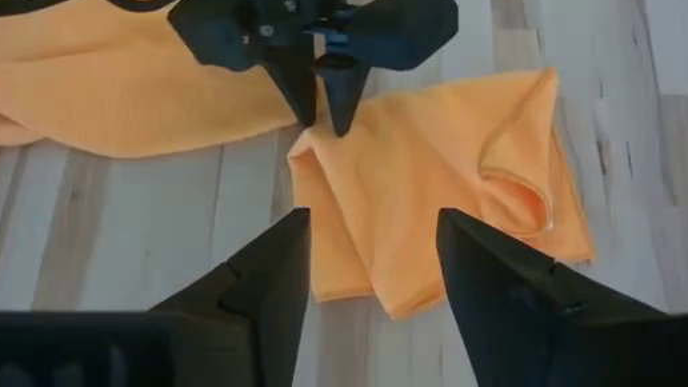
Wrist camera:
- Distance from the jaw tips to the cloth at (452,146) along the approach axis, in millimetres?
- 215 mm ahead.
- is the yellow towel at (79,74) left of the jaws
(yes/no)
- yes
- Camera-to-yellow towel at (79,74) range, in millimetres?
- It's roughly 352 mm from the lens.
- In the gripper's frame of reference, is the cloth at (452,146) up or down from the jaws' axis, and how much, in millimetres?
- You'd move 58 mm down.
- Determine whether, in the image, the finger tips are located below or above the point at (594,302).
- The finger tips appear above the point at (594,302) in the image.
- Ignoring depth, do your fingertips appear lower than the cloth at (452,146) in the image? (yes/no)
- Yes.
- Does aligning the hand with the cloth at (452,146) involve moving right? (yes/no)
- yes
